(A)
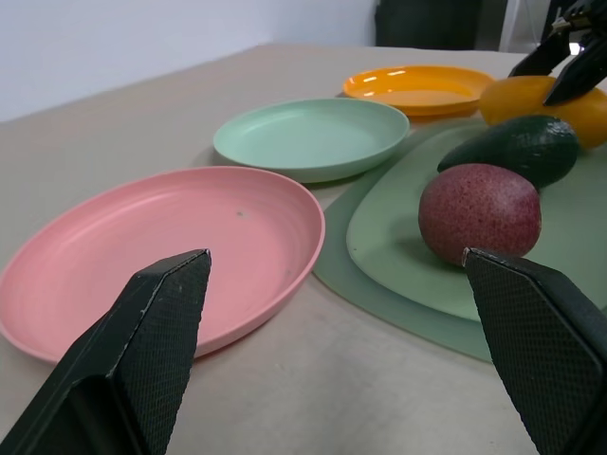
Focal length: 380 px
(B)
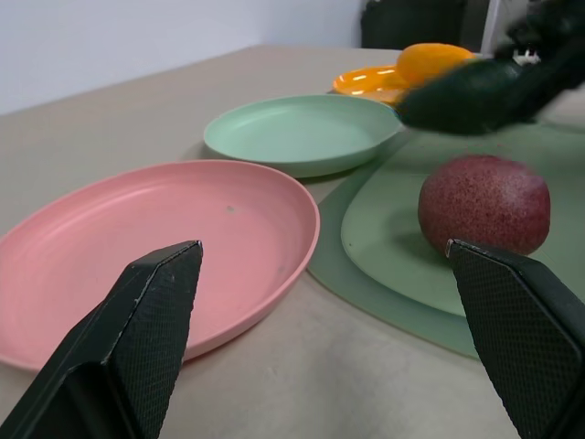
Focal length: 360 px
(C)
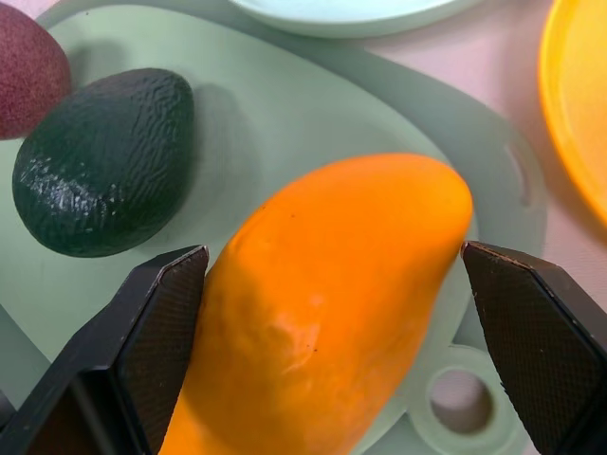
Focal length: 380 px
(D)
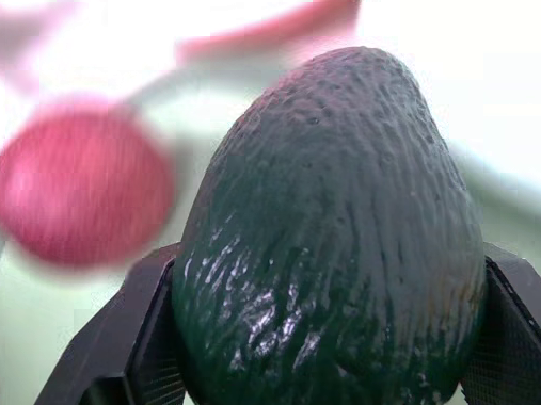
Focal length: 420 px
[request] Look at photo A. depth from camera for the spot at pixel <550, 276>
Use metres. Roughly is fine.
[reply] Estimated at 0.07 m.
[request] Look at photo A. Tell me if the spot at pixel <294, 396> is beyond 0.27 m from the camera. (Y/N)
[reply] N
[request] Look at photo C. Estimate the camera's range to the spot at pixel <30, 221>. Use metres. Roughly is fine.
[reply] The depth is 0.12 m.
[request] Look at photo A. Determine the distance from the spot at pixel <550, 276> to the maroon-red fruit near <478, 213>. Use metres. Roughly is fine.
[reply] Around 0.12 m.
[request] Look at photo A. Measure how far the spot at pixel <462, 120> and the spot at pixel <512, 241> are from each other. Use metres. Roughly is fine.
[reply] Just about 0.25 m.
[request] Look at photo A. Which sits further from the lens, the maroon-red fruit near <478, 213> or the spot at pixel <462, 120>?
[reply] I think the spot at pixel <462, 120>.
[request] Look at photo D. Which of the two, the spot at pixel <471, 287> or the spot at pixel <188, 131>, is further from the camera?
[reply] The spot at pixel <188, 131> is the more distant one.
